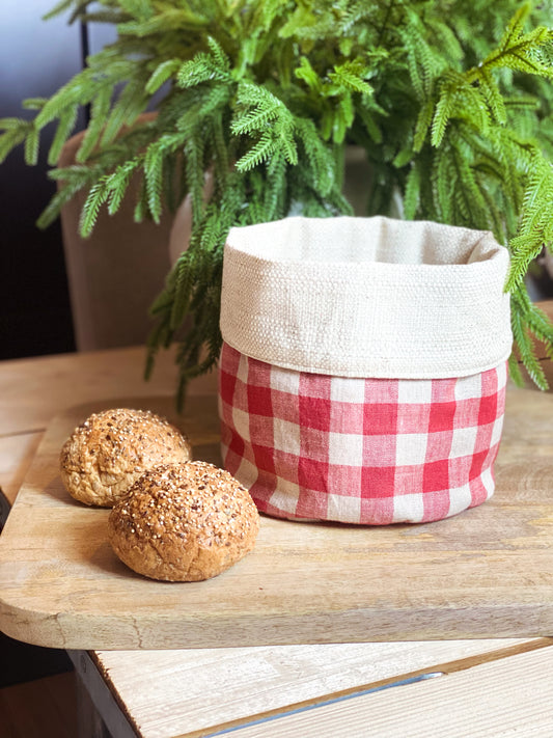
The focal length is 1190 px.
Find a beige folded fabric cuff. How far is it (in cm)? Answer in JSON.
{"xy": [367, 297], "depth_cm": 68.4}
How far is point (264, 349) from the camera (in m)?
0.71
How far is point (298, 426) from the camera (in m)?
0.71
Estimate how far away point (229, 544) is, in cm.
66.8
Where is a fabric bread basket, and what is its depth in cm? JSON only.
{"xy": [362, 367], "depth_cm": 68.9}
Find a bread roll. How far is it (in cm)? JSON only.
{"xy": [184, 522], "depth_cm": 66.2}
